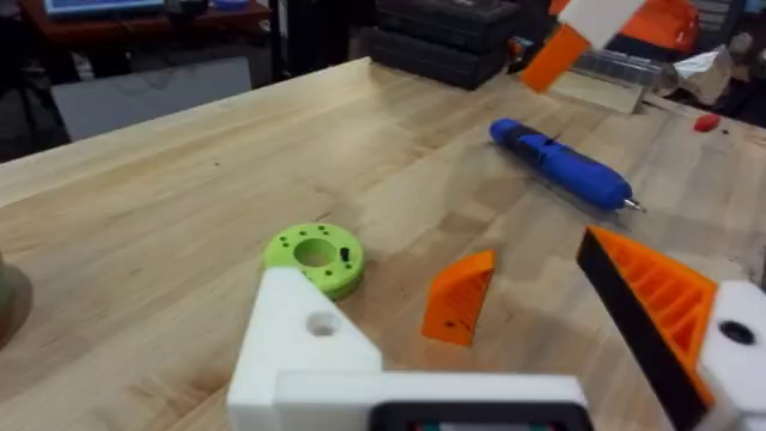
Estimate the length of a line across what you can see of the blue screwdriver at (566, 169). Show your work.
Physical span ≈ 4.1 cm
Opposite edges: (559, 183), (576, 153)
Span in the image = √((576 − 559)² + (183 − 153)²) = 34 px
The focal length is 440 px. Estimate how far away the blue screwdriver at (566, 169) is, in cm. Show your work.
Depth = focal length × physical span / span in the image = 440 × 4.1 / 34 = 53.1 cm
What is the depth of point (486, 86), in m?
0.811
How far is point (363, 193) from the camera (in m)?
0.504
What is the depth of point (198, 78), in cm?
148.1
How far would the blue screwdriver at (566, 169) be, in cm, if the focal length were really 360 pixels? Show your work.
Depth = focal length × physical span / span in the image = 360 × 4.1 / 34 = 43.4 cm
